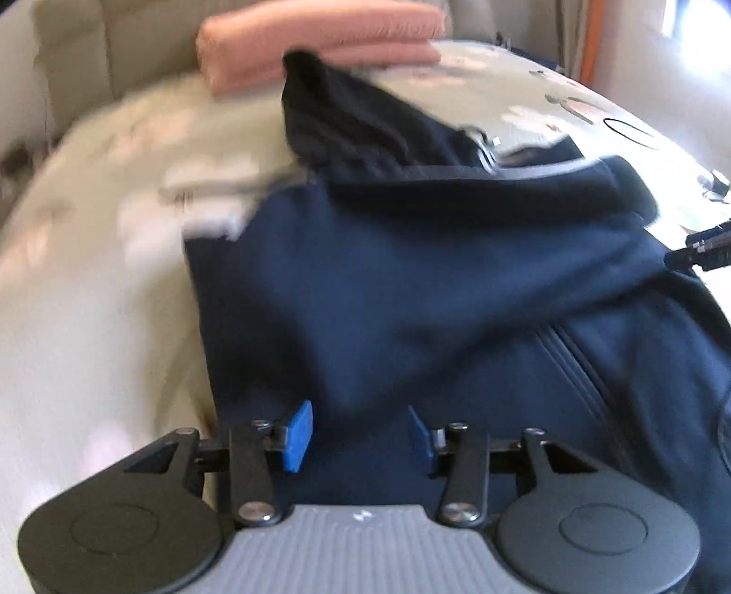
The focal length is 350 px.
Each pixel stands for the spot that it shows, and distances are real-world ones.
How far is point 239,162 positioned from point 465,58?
3.041 feet

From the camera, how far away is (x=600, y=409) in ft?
0.651

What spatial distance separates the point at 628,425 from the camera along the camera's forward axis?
18.8cm

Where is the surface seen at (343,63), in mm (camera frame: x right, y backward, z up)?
(-53, -736, 587)

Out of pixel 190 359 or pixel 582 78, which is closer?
pixel 190 359

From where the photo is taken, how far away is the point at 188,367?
0.232 meters

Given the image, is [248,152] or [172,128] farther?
[172,128]

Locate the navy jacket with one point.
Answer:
(410, 284)

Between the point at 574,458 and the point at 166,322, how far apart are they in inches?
11.45

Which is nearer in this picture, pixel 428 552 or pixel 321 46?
pixel 428 552

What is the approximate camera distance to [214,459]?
8.4 cm

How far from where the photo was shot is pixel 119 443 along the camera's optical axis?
185 millimetres

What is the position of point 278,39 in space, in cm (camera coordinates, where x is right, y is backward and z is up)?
(-19.4, -63.3, 60.2)

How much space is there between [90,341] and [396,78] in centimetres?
78.2

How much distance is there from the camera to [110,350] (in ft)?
0.772

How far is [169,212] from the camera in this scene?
36.7cm

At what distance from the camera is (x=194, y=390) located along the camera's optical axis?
220mm

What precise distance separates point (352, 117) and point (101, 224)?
1.226 feet
